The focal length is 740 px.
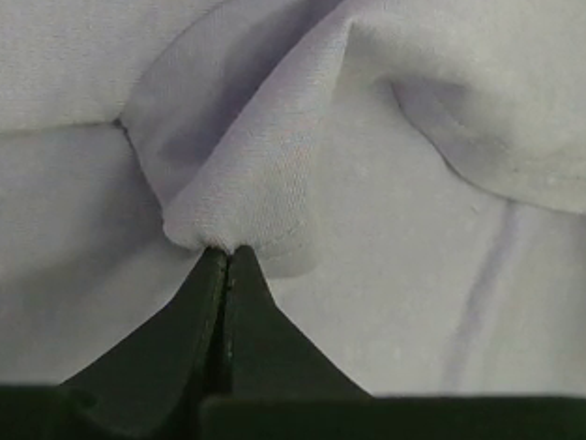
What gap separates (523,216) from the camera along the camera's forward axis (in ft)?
0.746

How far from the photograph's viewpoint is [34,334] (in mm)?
160

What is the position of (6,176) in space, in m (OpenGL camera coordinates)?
(-0.059, 0.009, -0.149)

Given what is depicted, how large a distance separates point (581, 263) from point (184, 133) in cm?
15.1

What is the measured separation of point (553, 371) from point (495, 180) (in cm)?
7.8

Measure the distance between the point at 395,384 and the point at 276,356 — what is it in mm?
135

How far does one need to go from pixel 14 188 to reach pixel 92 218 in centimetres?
1.8

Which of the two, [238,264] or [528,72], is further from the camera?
[528,72]

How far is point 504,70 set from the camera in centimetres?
17.8

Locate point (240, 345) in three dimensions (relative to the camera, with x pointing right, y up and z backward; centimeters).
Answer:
(-0.7, -1.5, -9.2)

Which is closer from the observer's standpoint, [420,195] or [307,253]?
[307,253]

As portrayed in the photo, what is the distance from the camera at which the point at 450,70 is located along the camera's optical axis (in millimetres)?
168

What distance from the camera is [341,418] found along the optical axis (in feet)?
0.110

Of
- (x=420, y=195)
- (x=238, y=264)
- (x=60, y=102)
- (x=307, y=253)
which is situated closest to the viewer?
(x=238, y=264)

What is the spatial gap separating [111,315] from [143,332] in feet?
0.243

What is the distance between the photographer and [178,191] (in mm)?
159

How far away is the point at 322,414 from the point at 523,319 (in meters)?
0.218

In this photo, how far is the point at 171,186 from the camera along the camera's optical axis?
0.525 ft

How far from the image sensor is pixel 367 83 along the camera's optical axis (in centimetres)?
18.5

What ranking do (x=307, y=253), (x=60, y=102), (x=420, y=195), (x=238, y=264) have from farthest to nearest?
1. (x=420, y=195)
2. (x=307, y=253)
3. (x=60, y=102)
4. (x=238, y=264)

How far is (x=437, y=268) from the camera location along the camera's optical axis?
8.48 inches

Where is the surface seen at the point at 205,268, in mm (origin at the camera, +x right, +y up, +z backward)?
(-15, -8, -126)

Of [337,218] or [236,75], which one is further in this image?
[337,218]
